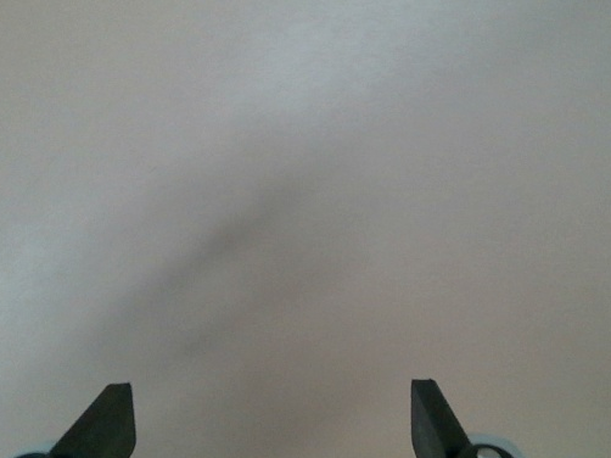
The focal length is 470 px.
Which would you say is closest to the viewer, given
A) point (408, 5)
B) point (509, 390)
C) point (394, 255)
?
point (408, 5)

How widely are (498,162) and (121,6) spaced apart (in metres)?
0.390

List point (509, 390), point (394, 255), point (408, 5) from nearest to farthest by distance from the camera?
1. point (408, 5)
2. point (394, 255)
3. point (509, 390)

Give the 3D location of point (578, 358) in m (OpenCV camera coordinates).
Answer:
(0.307, 0.145, 0.528)

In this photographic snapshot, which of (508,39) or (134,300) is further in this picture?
(134,300)

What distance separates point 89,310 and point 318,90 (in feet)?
1.072

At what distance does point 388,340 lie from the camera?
51.5 centimetres

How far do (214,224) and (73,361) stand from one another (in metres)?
0.219

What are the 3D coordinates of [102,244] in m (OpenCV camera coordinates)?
(-0.206, 0.015, 0.478)

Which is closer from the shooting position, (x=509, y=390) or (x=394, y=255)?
(x=394, y=255)

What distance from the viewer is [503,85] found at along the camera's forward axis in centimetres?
45.2

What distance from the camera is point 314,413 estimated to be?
1.753 feet

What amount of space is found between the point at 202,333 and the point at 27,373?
0.198 m

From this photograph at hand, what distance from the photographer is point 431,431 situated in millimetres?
125

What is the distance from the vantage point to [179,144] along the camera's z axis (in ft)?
1.495

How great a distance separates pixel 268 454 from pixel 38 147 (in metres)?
0.413

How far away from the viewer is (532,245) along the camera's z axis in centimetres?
49.3

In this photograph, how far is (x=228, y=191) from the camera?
469 mm

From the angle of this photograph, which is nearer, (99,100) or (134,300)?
(99,100)

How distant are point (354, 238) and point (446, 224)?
0.095 metres

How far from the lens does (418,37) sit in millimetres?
438

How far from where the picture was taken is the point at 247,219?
1.563 ft

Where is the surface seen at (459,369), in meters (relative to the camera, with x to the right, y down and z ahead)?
(0.171, 0.156, 0.526)
